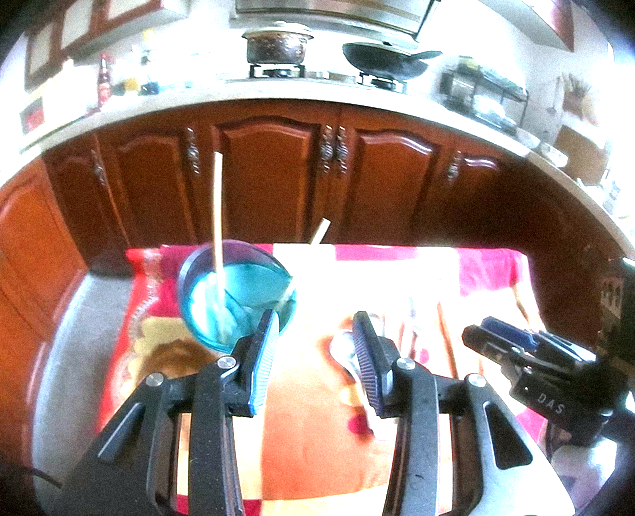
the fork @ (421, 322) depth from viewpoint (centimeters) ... 36.7
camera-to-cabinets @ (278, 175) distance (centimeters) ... 70.5
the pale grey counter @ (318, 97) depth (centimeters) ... 53.4
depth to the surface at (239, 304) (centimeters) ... 26.6
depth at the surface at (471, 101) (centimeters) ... 79.3
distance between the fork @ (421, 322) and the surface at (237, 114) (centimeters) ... 65.7
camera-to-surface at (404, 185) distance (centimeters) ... 75.3
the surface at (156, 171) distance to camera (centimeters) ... 63.4
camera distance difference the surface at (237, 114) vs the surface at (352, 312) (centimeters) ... 18.7
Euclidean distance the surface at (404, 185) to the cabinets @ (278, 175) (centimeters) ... 41.3
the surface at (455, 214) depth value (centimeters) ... 83.8
